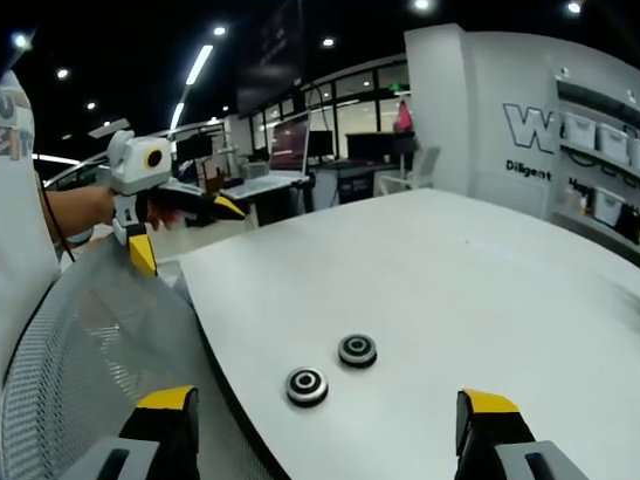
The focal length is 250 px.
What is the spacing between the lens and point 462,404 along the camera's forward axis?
8.1 cm

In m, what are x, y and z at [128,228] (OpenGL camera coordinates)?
(-0.219, 0.020, -0.221)

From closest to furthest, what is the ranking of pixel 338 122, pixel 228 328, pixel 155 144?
1. pixel 155 144
2. pixel 228 328
3. pixel 338 122

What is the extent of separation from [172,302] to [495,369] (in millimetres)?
469

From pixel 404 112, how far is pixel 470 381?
8.539ft

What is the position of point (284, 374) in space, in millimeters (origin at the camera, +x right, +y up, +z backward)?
(-40, -146, -241)

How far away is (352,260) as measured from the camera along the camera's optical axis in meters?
0.481

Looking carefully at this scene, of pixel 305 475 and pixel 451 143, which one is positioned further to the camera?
pixel 451 143

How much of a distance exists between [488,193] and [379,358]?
1.195 meters

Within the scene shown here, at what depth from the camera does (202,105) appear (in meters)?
3.732

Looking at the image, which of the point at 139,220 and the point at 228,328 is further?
the point at 228,328

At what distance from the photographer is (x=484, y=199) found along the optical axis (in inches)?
42.13

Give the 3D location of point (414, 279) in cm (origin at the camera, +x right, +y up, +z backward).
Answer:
(16.4, -6.6, -40.3)

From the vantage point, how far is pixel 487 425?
5.5cm

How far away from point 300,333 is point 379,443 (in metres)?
0.174

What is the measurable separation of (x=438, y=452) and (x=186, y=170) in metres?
3.961

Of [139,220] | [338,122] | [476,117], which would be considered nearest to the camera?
[139,220]

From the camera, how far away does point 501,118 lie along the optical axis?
1.654 metres

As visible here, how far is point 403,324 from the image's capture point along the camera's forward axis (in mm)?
301

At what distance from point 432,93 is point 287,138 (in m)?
1.929

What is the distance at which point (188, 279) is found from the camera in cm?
45.7

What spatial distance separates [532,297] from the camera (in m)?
0.310

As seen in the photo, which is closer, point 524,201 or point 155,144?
point 155,144
